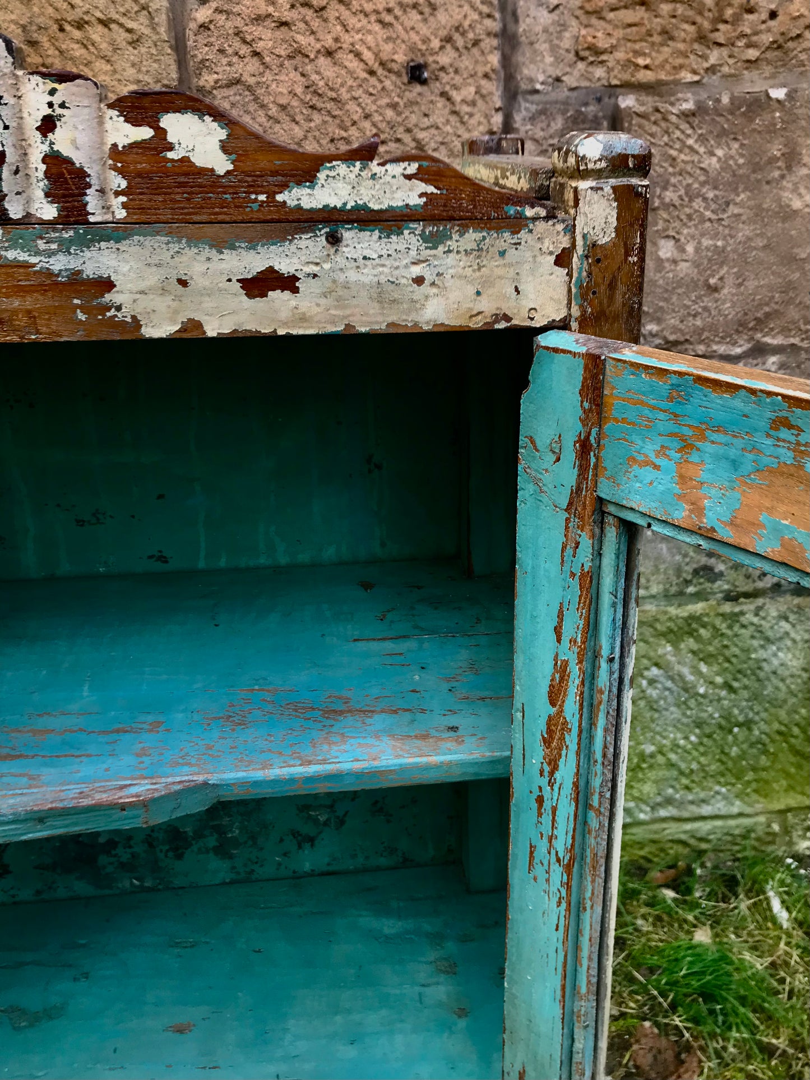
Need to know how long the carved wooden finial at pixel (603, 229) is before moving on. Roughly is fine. Roughly 14 cm.
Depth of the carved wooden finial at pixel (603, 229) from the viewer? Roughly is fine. Roughly 87 cm.
